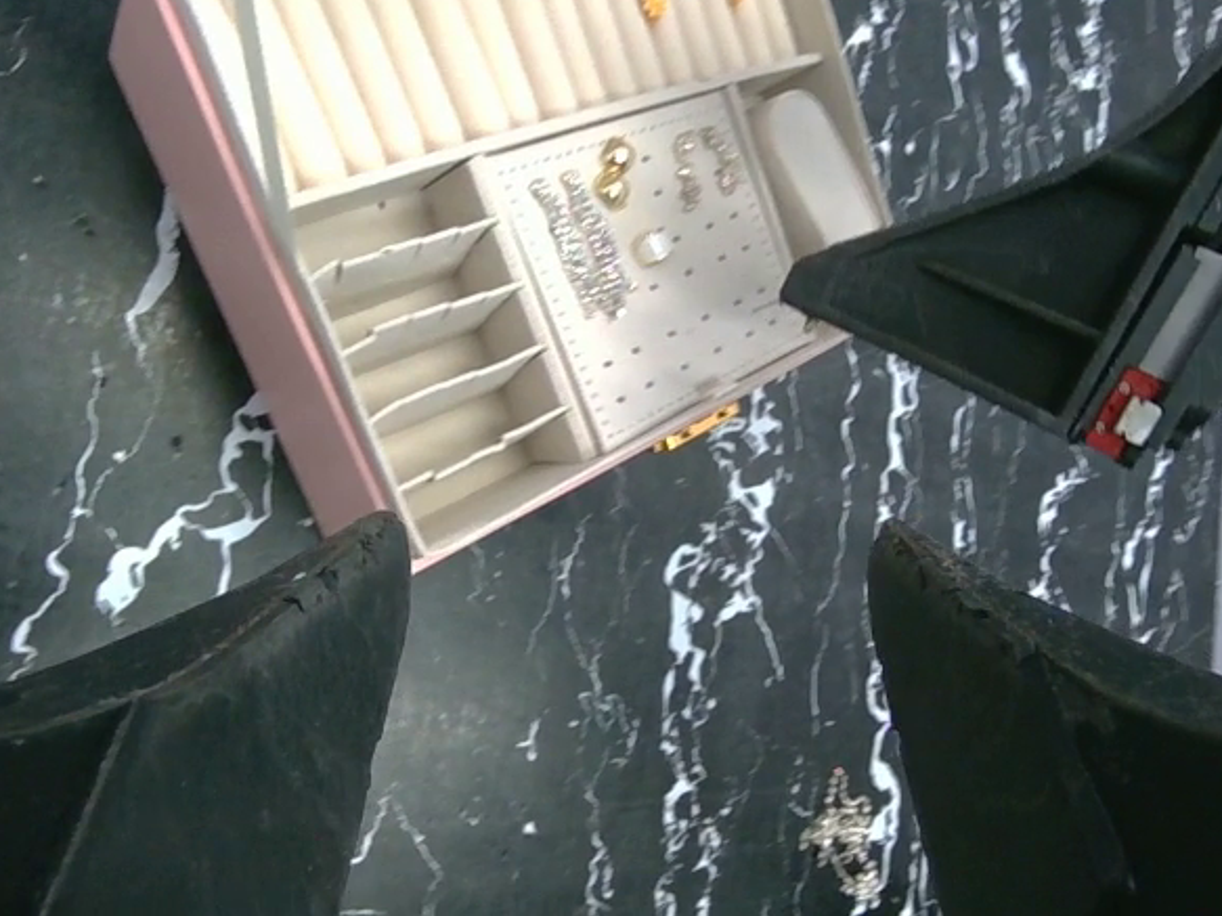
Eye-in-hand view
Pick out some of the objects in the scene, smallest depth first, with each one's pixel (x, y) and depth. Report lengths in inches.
- silver earring: [613, 286], 11.4 in
- silver earring: [728, 170], 12.6 in

